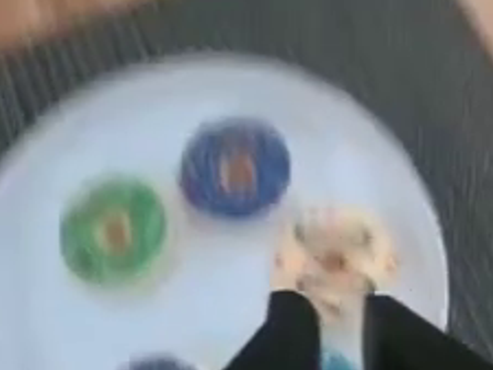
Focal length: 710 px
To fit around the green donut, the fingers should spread 4.4 cm.
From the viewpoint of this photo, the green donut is 29.1 cm away.
